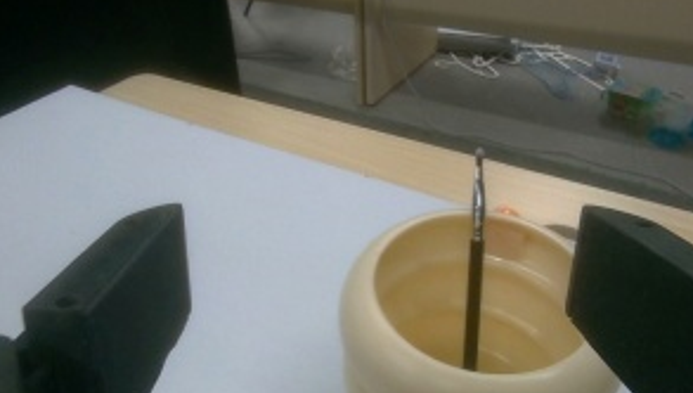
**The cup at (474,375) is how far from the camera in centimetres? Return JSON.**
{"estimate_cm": 16.2}

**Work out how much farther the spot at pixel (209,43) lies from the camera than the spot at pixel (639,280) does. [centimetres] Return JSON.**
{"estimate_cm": 127.1}

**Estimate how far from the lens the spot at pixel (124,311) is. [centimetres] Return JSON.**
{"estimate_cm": 6.5}

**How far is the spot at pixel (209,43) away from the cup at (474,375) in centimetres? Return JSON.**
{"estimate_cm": 132.9}

